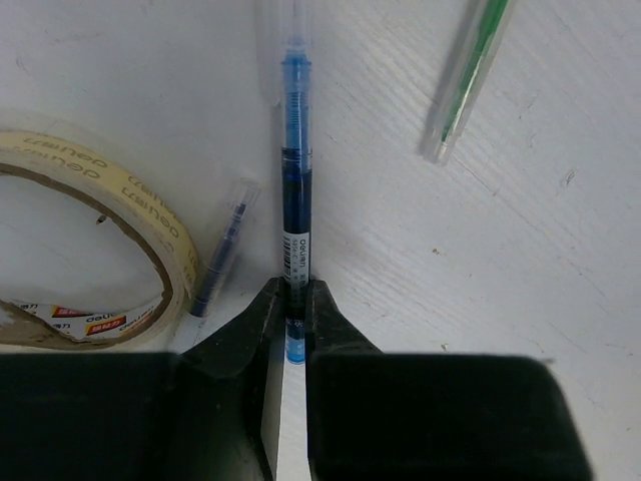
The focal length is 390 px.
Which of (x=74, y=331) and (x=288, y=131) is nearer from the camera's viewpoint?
(x=288, y=131)

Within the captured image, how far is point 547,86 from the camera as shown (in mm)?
123

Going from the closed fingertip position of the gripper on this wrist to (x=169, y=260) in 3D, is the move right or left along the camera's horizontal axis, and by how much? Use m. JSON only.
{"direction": "left", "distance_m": 0.040}

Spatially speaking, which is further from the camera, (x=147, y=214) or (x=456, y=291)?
(x=456, y=291)

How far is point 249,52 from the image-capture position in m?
0.114

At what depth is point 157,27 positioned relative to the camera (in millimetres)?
110

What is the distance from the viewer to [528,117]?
0.127 meters

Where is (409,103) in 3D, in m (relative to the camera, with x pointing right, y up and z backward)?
(0.030, 0.044, -0.123)

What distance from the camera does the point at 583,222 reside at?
145mm

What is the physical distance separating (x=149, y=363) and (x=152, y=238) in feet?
0.285

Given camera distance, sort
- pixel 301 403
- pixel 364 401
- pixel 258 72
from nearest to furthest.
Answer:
pixel 364 401
pixel 258 72
pixel 301 403

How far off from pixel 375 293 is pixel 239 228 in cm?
5.8

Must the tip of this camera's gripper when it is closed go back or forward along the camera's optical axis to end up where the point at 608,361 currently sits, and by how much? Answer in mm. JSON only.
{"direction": "forward", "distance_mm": 26}

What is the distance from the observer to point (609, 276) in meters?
0.156

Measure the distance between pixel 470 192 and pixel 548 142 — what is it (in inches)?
1.17

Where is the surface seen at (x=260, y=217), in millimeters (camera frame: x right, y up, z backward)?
(-18, 9, -137)

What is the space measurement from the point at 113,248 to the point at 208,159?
0.159 feet

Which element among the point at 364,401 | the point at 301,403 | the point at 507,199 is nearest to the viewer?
the point at 364,401

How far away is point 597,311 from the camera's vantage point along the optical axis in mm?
163

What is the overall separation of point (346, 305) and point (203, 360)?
88mm

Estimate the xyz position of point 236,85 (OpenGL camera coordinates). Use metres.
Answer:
(-0.023, 0.048, -0.118)

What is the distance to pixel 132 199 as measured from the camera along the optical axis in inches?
4.69

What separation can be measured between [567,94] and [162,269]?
141mm

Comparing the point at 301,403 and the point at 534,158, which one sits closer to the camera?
the point at 534,158

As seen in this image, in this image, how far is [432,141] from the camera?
0.129 meters

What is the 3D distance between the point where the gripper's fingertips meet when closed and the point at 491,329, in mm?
84

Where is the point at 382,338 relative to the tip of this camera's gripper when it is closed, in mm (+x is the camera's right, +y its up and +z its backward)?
(34, -22, -14)
